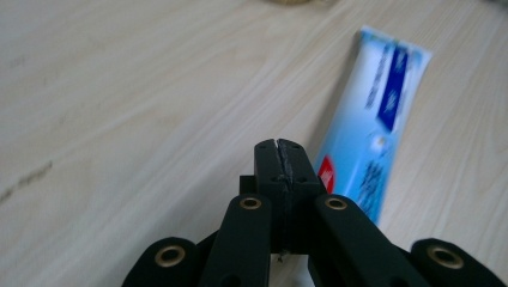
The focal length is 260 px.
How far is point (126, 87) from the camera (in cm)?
16.8
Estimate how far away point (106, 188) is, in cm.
13.7
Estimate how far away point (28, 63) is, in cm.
16.7
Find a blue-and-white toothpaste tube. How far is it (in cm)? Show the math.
Pixel: (358, 147)
Opposite edges: (335, 113), (400, 134)
Size in the image = √((400 − 335)² + (134 − 113)²) = 68 px
Real size ≈ 4.3 cm
Distance = focal length × real size / size in the image = 260 × 4.3 / 68 = 16.4 cm
